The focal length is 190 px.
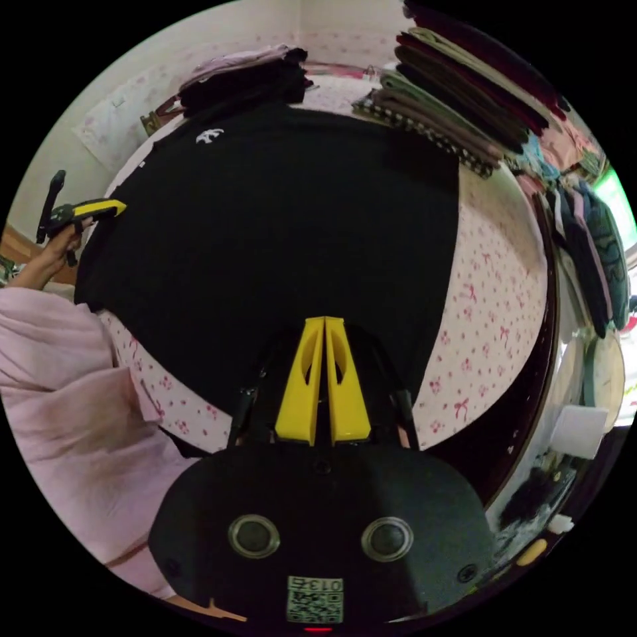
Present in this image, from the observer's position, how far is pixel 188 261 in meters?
0.231

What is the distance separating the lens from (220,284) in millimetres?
227

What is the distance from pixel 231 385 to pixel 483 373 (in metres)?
0.374

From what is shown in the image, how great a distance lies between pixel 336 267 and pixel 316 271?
26 mm

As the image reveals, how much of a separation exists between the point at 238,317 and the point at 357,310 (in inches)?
5.86

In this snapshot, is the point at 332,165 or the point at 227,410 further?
the point at 332,165

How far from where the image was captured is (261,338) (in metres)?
0.219

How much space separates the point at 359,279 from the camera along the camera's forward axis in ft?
0.764

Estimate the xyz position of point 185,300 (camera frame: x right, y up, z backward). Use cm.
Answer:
(-19.0, 3.1, -22.2)

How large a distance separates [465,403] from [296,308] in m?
0.288

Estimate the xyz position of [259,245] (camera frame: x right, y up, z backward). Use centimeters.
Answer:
(-8.4, 10.7, -23.6)

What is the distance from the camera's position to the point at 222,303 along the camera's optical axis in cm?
22.3

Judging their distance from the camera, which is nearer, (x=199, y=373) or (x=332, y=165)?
(x=199, y=373)

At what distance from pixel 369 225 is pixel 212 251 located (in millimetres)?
234

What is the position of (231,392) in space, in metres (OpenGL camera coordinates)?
(-0.110, -0.086, -0.208)

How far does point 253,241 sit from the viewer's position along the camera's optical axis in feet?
0.778

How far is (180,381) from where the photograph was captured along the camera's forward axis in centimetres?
21.0

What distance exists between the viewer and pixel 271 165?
262mm

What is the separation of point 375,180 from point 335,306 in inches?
9.66

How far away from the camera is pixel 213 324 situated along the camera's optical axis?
0.719 feet
